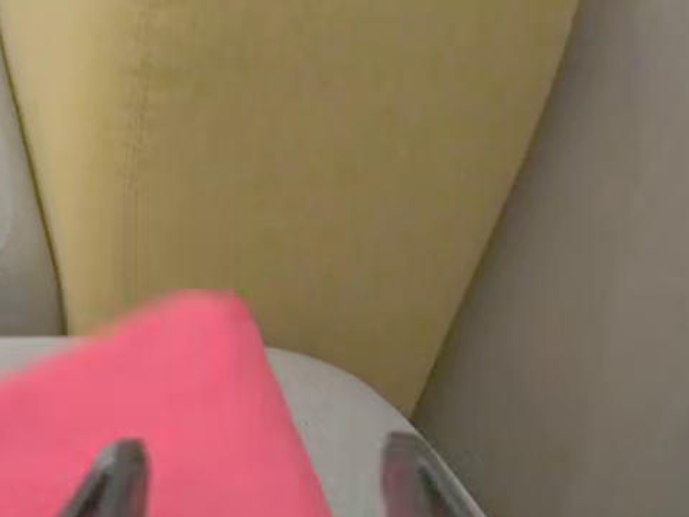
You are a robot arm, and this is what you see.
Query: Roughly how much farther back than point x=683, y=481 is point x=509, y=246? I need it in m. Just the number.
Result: 0.08
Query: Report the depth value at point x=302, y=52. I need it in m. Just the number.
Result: 0.42
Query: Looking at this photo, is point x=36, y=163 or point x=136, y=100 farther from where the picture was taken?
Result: point x=36, y=163
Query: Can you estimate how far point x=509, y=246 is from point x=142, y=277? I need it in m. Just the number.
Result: 0.27
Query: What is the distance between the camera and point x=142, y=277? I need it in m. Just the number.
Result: 0.46
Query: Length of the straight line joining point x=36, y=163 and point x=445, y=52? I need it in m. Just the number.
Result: 0.38
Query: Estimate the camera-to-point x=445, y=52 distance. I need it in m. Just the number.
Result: 0.46
